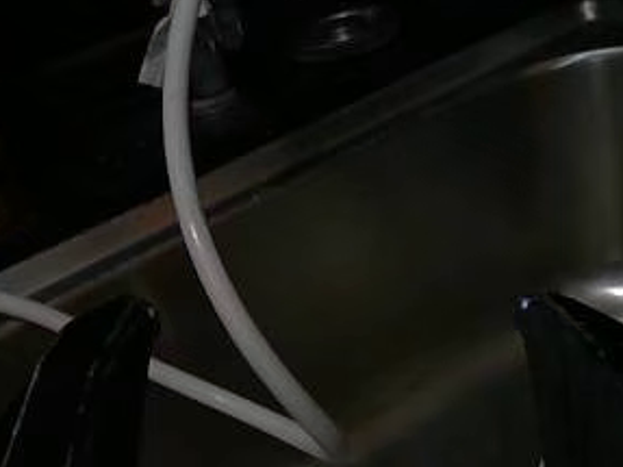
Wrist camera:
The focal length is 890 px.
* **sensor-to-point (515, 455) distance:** 510 millimeters
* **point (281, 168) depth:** 473 millimeters
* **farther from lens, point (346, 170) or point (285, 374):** Point (346, 170)
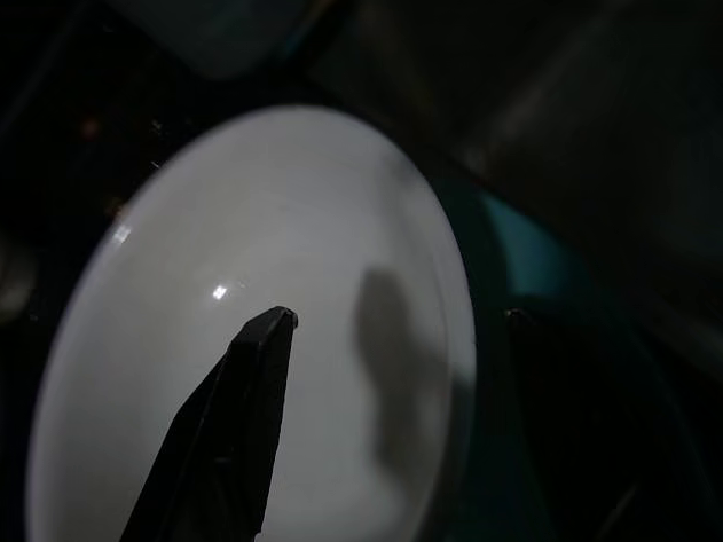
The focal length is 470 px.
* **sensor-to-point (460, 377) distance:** 90 millimeters
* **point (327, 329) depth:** 151 millimeters
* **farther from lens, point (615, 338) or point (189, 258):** Point (189, 258)
